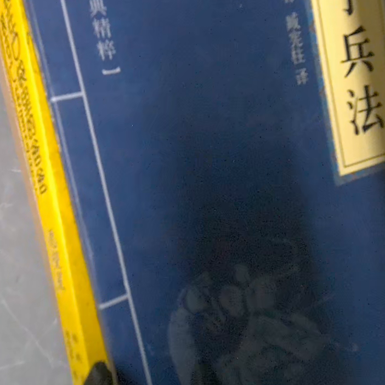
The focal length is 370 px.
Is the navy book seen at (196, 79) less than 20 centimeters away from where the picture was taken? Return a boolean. true
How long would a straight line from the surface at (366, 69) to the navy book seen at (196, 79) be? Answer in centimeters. 6.5 centimeters
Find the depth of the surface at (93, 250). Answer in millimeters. 90 millimeters
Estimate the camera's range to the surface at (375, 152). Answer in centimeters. 13.5 centimeters
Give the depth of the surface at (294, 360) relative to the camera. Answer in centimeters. 12.2 centimeters
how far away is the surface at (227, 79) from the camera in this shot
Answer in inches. 4.2 inches
